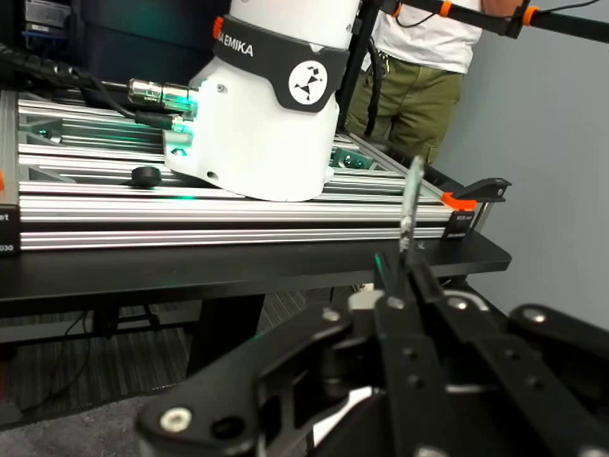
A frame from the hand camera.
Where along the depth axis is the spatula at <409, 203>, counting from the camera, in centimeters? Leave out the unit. 17.8
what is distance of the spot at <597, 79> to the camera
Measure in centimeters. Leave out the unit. 162.3
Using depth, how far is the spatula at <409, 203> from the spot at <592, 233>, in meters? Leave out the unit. 1.751
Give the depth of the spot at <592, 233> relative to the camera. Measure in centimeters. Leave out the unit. 163.0
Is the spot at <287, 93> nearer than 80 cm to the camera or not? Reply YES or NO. YES.
